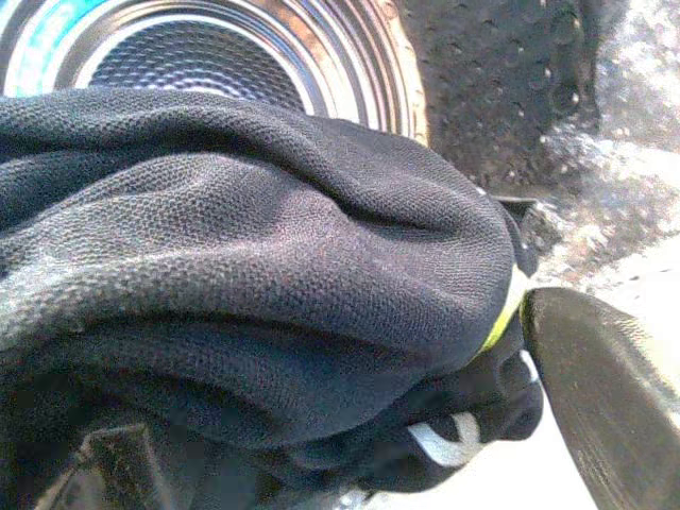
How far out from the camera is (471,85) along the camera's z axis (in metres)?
0.42

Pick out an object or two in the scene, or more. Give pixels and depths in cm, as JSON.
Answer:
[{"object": "garment", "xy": [244, 255], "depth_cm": 5.8}]

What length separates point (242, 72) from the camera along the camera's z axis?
23.02 inches

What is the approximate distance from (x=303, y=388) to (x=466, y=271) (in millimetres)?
39

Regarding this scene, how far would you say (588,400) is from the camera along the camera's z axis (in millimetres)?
69

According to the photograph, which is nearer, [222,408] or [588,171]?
[222,408]

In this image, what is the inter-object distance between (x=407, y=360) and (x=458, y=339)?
0.034 ft

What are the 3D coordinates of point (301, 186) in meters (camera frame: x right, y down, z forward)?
(-0.007, -0.011, 0.069)

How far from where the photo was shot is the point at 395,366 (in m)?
0.07

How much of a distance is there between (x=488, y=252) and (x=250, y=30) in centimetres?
58.3

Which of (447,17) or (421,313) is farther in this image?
(447,17)

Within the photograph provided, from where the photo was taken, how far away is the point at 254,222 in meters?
0.06

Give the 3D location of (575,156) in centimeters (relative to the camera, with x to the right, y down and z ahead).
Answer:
(12.3, -5.1, 22.7)

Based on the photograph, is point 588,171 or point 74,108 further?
point 588,171

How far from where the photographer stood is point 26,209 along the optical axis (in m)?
0.06

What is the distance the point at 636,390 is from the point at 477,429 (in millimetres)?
45

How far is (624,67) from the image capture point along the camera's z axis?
7.73 inches

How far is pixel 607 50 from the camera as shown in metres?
0.20
